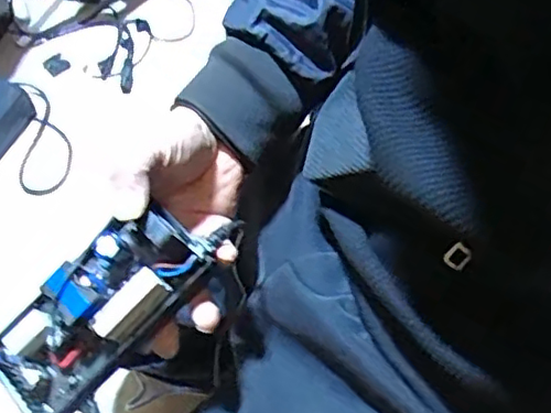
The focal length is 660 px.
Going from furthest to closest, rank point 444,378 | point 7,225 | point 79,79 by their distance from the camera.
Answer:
point 79,79, point 7,225, point 444,378

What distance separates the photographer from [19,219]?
3.461 ft

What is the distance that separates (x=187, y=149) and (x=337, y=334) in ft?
0.533

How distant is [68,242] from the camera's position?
1.087 m

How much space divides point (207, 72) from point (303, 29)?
0.256 feet

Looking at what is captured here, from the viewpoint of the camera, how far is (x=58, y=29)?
3.975 ft

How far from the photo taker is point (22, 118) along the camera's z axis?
1086 mm

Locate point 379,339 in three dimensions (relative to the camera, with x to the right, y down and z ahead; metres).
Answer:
(0.068, 0.086, 0.431)

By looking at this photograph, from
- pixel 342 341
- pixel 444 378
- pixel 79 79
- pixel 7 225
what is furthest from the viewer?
pixel 79 79

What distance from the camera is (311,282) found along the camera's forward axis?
18.33 inches

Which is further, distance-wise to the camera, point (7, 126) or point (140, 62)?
point (140, 62)

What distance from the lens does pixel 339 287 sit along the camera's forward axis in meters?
0.463

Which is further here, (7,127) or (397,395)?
(7,127)

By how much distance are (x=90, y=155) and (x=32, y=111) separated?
122 mm

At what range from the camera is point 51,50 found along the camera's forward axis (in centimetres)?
118.2

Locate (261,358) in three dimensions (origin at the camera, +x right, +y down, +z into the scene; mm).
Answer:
(-10, 112, 487)

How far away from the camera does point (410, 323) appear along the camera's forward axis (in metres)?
0.409

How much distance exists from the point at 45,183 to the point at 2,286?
18.3 cm

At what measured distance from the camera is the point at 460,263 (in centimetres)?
37.6

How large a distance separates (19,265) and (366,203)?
785 millimetres

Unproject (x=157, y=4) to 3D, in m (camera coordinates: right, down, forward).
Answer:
(-0.220, -0.374, 1.225)

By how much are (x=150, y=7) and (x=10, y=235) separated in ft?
1.596

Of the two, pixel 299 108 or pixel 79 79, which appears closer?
pixel 299 108
